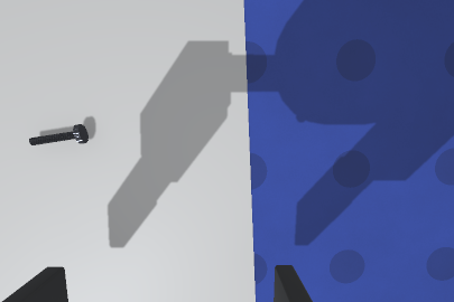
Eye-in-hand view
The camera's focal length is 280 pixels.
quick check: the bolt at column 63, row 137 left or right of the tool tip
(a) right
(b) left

b

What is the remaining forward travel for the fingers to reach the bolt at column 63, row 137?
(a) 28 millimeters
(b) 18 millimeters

a

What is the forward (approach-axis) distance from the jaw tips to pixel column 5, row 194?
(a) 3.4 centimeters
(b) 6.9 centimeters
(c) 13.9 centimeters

a

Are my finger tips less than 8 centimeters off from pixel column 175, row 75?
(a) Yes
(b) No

b

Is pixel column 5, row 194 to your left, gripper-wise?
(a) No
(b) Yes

b

